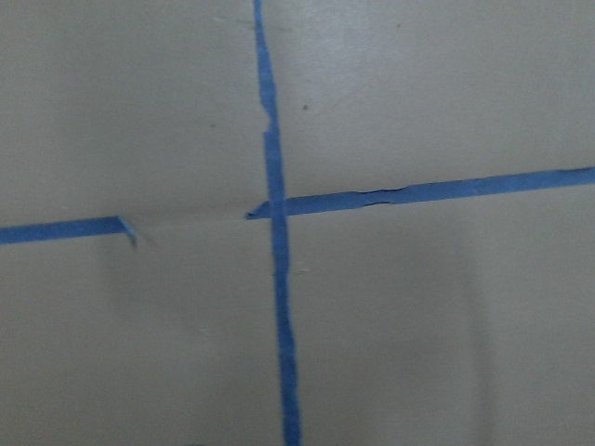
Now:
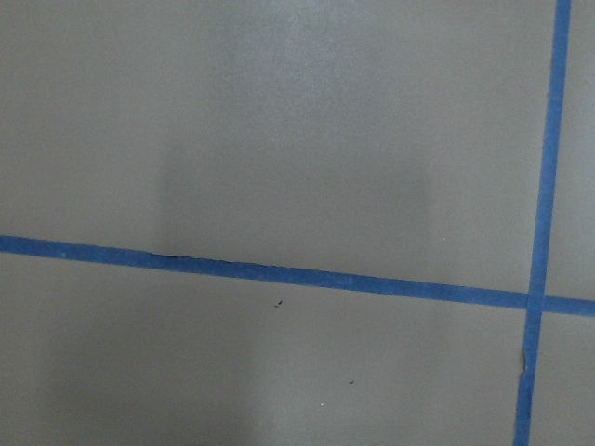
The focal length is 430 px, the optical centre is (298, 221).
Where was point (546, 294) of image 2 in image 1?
out of view
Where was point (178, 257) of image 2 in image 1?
[583, 172]
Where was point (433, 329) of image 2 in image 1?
out of view
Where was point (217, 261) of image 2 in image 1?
out of view
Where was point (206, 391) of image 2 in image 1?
out of view
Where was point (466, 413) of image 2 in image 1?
out of view
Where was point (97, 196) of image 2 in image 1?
[485, 130]
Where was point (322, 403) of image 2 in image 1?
out of view
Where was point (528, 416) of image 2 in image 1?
out of view
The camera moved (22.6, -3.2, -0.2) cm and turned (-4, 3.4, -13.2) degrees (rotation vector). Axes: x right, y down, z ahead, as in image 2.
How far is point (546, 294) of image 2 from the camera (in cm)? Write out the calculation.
Match in image 1: out of view, so can't triangulate
Depth by eye ≈ 27.2 cm
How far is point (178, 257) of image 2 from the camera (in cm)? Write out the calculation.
Match in image 1: (583, 172)
Lens distortion: small
Without the rotation = (583, 172) rotated by (4, -3.4, 13.2) degrees = (556, 206)
Parallax in x = 556 - 178 = 378 px
Pixels from centre = 556 - 298 = 258 px
Depth = (focal length · move right - pixels from centre · move ahead) / parallax = (430 · 22.6 - 258 · (-0.2)) / 378 = (9718 - (-51.6)) / 378 = 9769.6 / 378 = 25.8 cm
